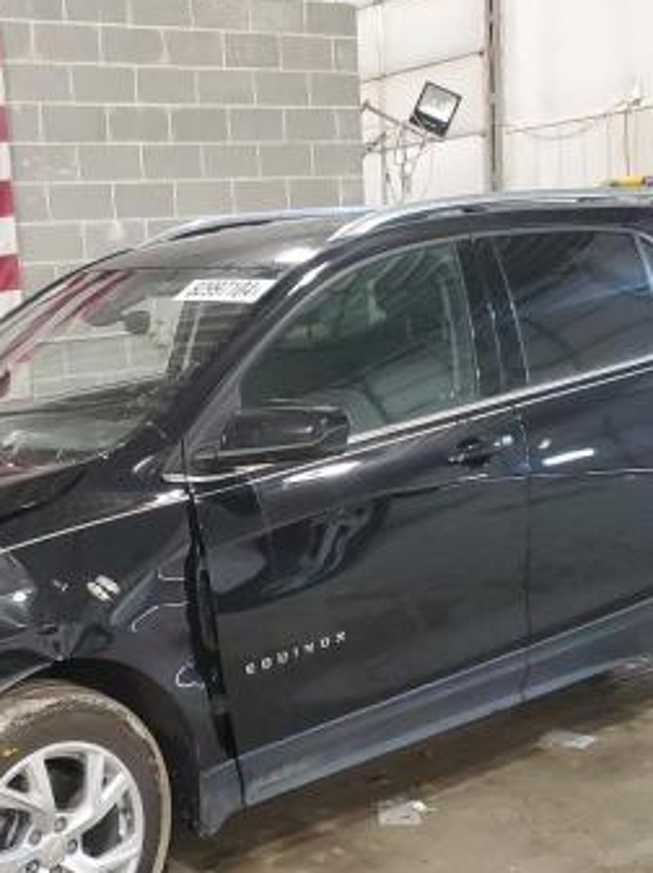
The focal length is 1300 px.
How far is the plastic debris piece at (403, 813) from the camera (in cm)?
371.4
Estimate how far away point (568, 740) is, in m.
4.164
